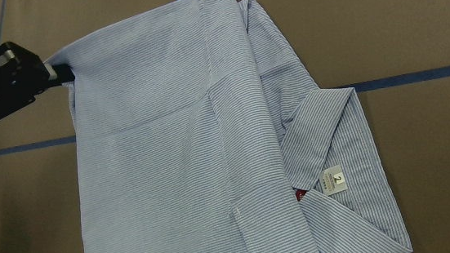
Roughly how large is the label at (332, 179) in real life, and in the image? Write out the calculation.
Real size: about 2.3 cm
Endpoints: (320, 184), (344, 176)
Size in pixels = sqrt((344 - 320)^2 + (184 - 176)^2) = 25 px
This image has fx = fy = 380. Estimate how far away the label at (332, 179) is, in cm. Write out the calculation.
Distance = focal length * real size / size in pixels = 380 * 2.3 / 25 = 35.0 cm
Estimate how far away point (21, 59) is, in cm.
41.6
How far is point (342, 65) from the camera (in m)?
0.38
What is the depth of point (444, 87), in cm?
34.0
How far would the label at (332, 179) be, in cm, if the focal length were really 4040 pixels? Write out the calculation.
Distance = focal length * real size / size in pixels = 4040 * 2.3 / 25 = 371.7 cm
